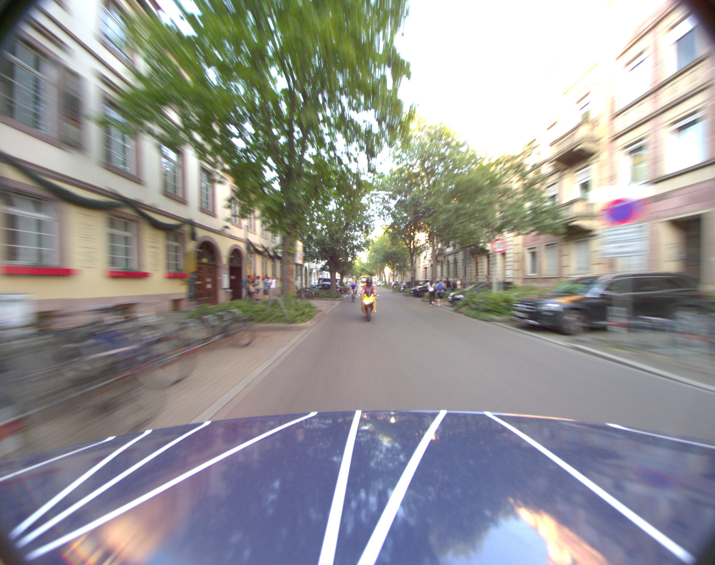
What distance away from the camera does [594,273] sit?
473 inches

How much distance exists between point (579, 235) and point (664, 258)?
3.80 m

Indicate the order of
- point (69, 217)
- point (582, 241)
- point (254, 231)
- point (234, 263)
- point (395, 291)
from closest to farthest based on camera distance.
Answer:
1. point (69, 217)
2. point (582, 241)
3. point (234, 263)
4. point (254, 231)
5. point (395, 291)

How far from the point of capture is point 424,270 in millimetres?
46163

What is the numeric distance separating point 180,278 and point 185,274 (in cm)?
61

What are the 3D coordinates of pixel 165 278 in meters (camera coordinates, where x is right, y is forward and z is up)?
(-8.23, 10.66, 0.29)

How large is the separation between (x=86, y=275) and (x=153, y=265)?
2.48 m

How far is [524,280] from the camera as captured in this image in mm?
17608

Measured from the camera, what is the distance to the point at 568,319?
6690 mm

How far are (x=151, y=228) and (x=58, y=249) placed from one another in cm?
315

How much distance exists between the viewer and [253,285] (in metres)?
16.3

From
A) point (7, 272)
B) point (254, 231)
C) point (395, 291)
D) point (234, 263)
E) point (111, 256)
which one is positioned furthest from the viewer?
point (395, 291)

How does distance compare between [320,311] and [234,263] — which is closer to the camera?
[320,311]

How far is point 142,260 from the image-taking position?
31.7 ft

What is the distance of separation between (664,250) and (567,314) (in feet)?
21.8

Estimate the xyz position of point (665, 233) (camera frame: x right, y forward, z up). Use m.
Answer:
(11.52, 9.43, 1.95)

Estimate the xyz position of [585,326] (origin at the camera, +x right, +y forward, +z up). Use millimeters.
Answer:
(6134, 6788, -1123)

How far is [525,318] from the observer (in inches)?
293

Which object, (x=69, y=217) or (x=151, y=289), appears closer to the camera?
(x=69, y=217)

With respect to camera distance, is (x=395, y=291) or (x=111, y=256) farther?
(x=395, y=291)

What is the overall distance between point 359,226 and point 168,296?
1543 centimetres

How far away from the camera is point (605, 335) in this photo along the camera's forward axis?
23.5 feet

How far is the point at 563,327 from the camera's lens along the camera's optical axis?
22.0ft
